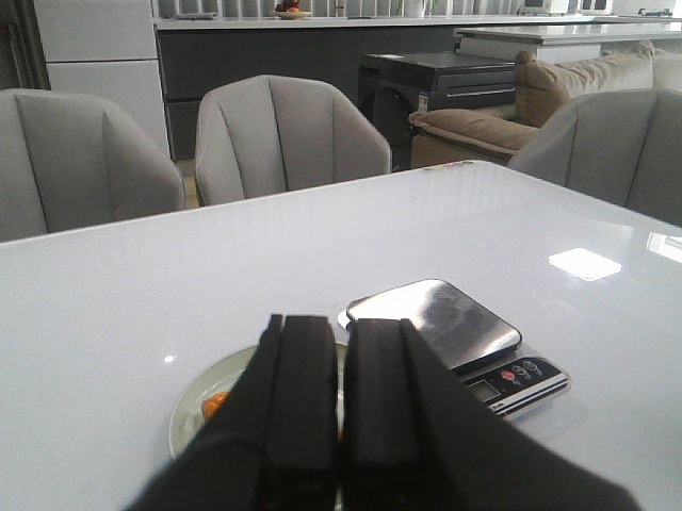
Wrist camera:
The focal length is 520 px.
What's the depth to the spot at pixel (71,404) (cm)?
47.9cm or so.
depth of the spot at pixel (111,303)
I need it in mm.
632mm, roughly.
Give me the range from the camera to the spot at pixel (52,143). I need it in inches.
Estimated at 40.8in.
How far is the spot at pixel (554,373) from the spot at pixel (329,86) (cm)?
It comes to 98.6cm.
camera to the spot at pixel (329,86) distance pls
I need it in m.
Close to 1.311m.
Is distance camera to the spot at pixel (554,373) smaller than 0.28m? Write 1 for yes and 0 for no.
0
